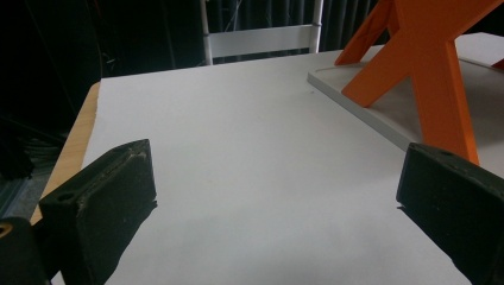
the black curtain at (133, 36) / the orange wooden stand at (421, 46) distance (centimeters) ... 184
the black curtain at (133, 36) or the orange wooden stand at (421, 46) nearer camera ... orange wooden stand
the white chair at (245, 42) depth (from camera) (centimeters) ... 174
